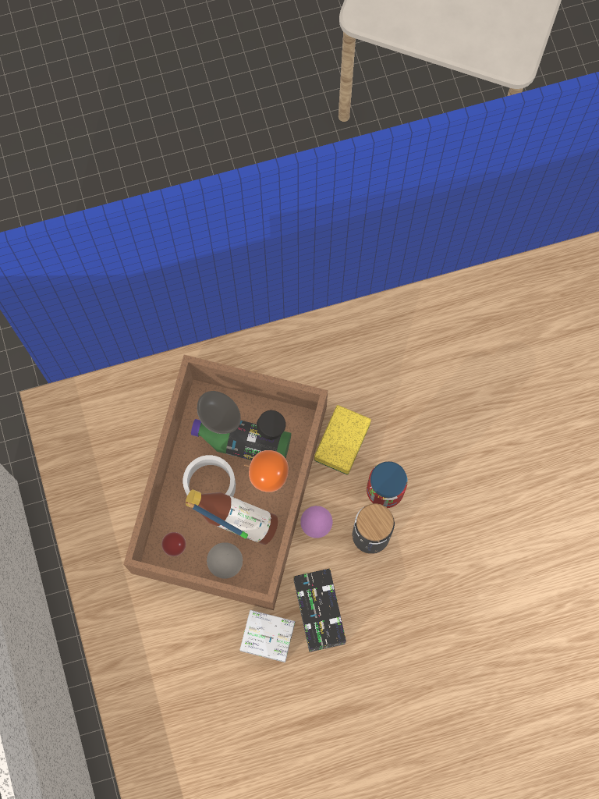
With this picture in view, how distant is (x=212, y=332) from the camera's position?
3.304 meters

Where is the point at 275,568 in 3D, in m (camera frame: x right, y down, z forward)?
(-0.040, 0.285, 2.428)

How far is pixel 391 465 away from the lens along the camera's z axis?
8.160 ft

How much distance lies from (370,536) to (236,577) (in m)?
0.277

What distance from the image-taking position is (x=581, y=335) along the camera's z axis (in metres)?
2.654

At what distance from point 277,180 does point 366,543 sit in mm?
662

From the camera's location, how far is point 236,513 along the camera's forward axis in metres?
2.477

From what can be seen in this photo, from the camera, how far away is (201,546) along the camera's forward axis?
8.381ft

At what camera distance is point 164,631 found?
8.270ft

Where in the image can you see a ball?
(316, 521)

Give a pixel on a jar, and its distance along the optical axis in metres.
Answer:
(373, 528), 2.415 metres

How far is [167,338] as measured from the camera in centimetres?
324.7

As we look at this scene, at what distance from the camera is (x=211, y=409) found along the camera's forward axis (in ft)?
8.350

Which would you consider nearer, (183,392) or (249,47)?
(183,392)

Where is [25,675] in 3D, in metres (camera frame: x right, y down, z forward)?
(-0.511, 0.514, 2.683)

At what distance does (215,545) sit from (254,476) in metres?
0.143

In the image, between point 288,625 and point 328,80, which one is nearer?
point 288,625

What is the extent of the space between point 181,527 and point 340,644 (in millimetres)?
350

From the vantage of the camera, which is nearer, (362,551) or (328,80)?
(362,551)
